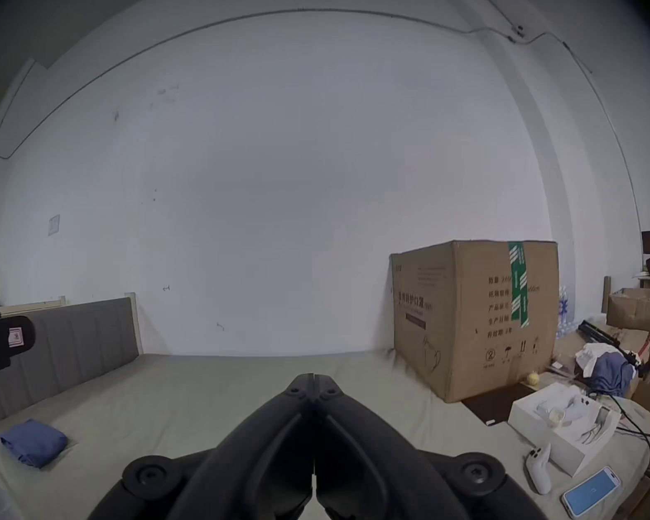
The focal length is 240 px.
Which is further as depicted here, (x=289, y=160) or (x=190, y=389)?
(x=289, y=160)

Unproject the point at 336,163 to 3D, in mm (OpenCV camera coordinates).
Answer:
(69, -536, 1240)

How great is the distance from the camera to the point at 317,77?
1.275 metres

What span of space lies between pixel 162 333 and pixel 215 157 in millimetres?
1090

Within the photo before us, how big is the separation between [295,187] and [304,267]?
430mm

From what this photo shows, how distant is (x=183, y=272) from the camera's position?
115.8 centimetres

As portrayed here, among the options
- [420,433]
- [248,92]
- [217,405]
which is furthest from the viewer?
[248,92]

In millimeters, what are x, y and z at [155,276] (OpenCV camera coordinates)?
(-994, 79, 1143)

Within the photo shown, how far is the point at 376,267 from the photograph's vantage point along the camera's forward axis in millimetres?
1219

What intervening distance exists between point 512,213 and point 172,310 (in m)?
2.283

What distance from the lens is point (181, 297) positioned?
1.149 metres

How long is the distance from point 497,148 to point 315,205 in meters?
1.441

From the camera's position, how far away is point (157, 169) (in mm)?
1176

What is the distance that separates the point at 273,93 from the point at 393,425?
69.04 inches

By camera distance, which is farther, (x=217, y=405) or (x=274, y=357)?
(x=274, y=357)

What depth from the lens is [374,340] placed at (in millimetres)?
1195

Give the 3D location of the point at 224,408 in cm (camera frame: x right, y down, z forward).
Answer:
(-31.9, 47.2, 60.4)

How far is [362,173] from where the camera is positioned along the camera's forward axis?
4.082ft

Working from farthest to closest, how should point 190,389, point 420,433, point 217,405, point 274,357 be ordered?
point 274,357, point 190,389, point 217,405, point 420,433

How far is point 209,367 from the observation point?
95.4cm

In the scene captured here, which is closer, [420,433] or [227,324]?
[420,433]

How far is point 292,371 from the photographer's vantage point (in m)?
0.927

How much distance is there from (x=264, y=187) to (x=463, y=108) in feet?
5.060
